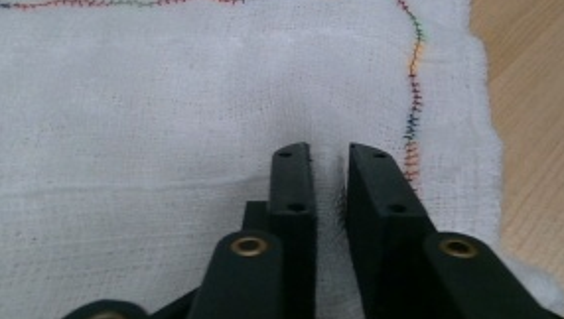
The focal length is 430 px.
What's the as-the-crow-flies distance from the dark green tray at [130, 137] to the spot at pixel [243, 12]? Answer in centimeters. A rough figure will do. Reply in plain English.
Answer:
I can't tell, because I don't see any dark green tray.
Range to the cloth at [115, 97]? Answer in centimeters. A rough figure will do. Reply in plain English.
Answer:
Around 11 centimeters.
